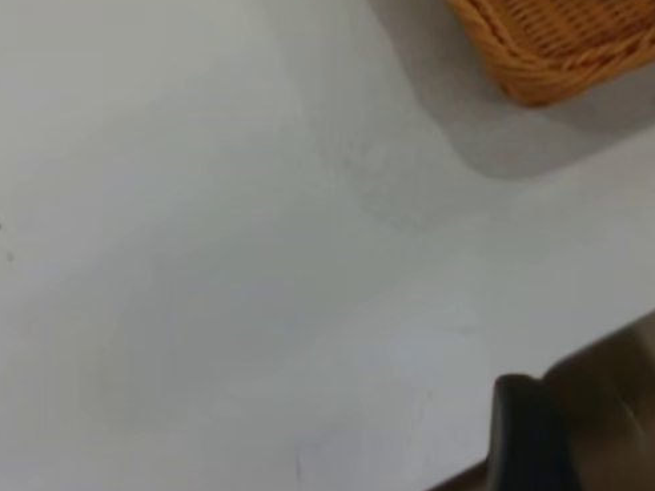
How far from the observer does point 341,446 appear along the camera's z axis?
38.1 centimetres

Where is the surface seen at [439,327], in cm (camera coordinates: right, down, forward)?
(5.6, 4.1, 40.2)

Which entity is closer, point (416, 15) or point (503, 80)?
point (503, 80)

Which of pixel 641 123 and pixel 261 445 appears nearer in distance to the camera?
pixel 261 445

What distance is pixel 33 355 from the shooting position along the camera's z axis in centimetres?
40.5

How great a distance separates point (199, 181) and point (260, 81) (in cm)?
7.2

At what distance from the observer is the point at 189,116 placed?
46.1 cm

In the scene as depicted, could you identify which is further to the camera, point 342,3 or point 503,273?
point 342,3

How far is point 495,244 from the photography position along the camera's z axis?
0.421 m

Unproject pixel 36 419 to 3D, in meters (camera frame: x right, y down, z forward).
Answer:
(-0.136, 0.082, 0.392)

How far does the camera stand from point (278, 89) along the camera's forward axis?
46.6cm

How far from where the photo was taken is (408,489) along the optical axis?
37.1 centimetres

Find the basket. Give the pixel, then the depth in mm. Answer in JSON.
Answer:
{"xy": [558, 45], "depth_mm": 472}

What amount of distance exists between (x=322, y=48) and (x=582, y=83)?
0.154 m

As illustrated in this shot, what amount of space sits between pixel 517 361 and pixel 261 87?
0.687 feet

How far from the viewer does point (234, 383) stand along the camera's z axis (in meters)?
0.395

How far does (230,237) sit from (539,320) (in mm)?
163

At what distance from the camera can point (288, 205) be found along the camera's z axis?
1.426 ft
